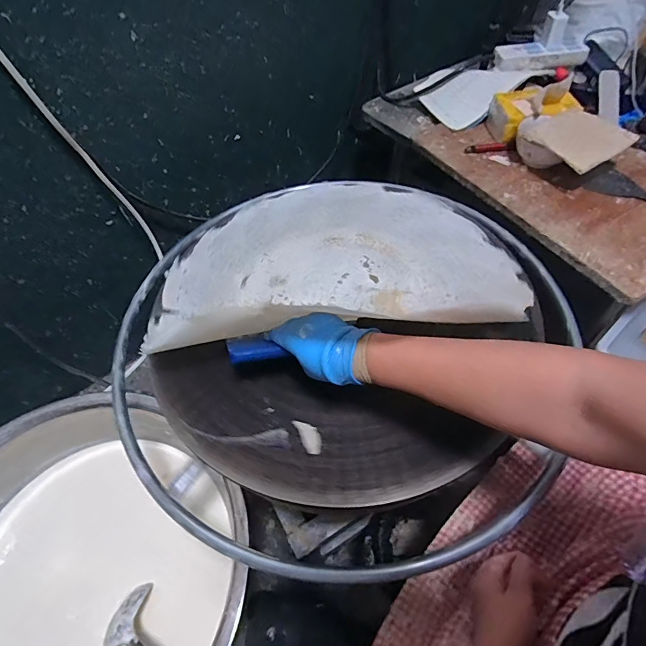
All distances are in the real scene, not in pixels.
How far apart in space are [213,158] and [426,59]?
694 mm

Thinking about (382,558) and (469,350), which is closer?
(469,350)

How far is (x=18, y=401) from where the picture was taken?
43.52 inches

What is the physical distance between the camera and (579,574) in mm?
463

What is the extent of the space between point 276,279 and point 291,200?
7.62 inches

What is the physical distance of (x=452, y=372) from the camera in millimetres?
379

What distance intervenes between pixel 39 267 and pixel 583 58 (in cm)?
130.1

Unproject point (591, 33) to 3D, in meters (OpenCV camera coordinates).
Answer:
(0.660, -0.711, 1.013)

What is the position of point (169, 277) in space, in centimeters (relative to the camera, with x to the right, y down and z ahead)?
(-25.4, -7.5, 68.1)

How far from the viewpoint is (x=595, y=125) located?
795mm

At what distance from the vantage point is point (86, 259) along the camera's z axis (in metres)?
0.966

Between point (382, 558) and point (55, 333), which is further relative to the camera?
point (55, 333)

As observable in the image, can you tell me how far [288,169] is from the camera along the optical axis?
3.803 feet

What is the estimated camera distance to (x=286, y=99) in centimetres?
102.3

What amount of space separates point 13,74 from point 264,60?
1.614 ft

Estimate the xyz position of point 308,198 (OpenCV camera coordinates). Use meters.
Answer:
(-0.028, -0.237, 0.782)

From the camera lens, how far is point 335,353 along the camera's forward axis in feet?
1.463

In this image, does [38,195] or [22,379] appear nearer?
[38,195]

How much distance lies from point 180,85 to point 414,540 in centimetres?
105.0

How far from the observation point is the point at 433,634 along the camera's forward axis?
0.483 m

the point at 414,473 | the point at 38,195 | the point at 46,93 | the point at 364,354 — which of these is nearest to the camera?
the point at 364,354

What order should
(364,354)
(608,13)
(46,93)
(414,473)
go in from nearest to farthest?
(364,354)
(414,473)
(46,93)
(608,13)

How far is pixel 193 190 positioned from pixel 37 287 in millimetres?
416
